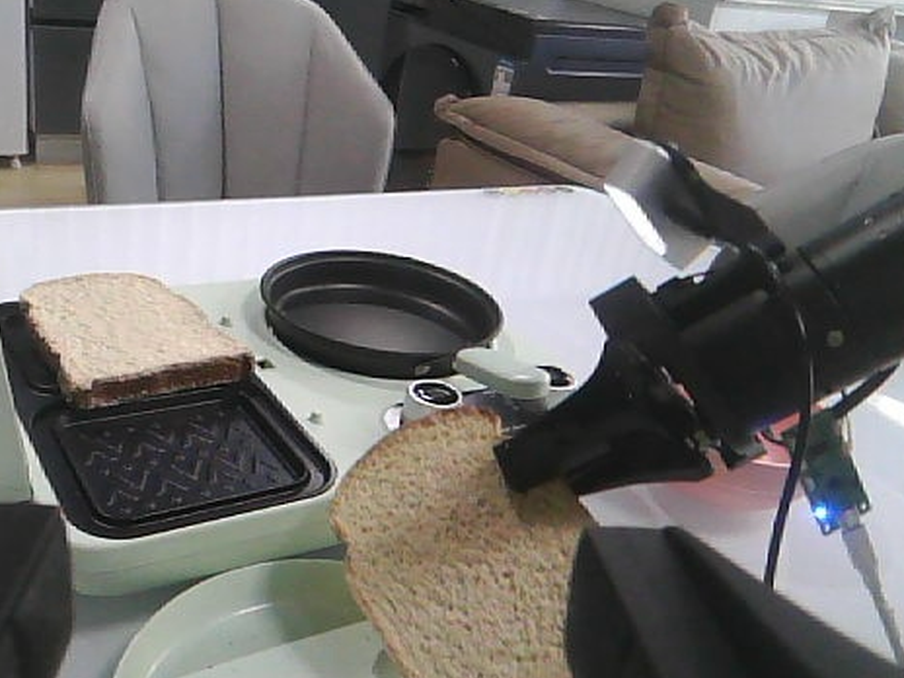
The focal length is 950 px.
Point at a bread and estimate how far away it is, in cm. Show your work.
Position in the image: (456, 577)
Edges: (373, 624), (588, 514)
Apparent size = √((588 − 373)² + (624 − 514)²) = 242 px
Real size ≈ 9.9 cm
Distance = focal length × real size ÷ apparent size = 950 × 9.9 ÷ 242 = 38.9 cm
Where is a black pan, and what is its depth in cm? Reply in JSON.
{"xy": [375, 314], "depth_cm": 67.3}
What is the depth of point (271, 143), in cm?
149.3
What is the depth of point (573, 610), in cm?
11.0
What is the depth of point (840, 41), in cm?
217.9
